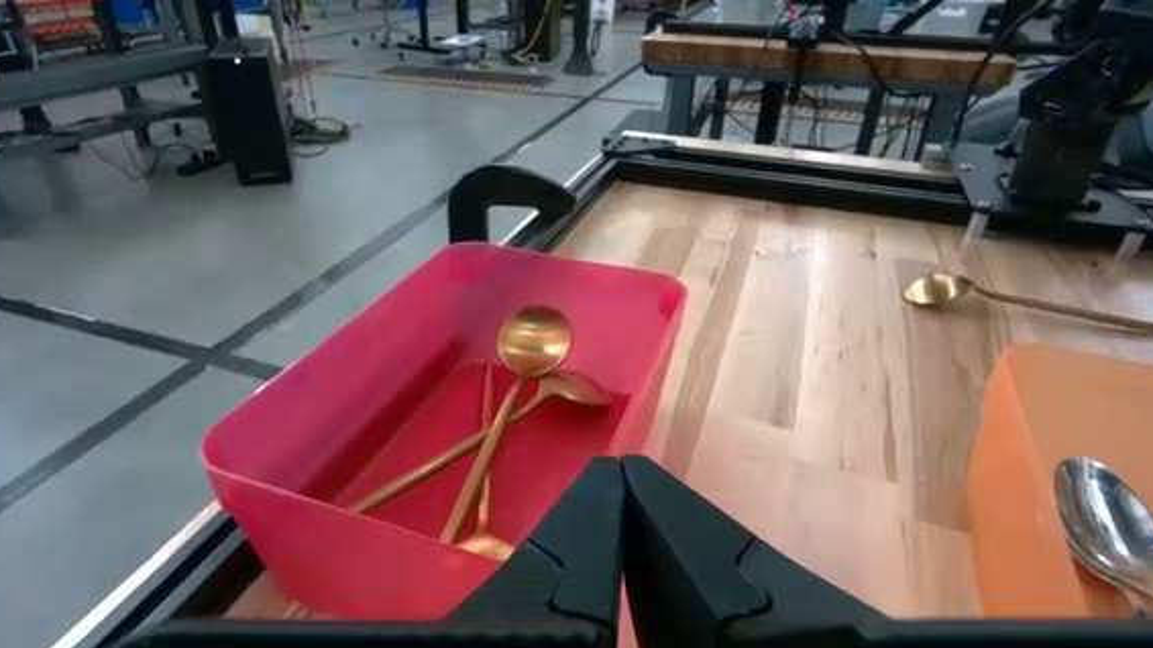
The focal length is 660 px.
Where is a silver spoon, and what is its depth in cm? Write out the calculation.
Position in the image: (1115, 532)
Endpoints: (1089, 567), (1150, 514)
Apparent span = √((1150 - 1089)² + (567 - 514)²) = 81 px
Actual span ≈ 3.1 cm
Depth = focal length · actual span / apparent span = 660 · 3.1 / 81 = 25.3 cm
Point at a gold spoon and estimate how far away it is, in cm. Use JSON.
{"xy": [938, 288], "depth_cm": 43.9}
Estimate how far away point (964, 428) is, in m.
0.328
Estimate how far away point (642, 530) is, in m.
0.085
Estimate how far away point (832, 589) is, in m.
0.063
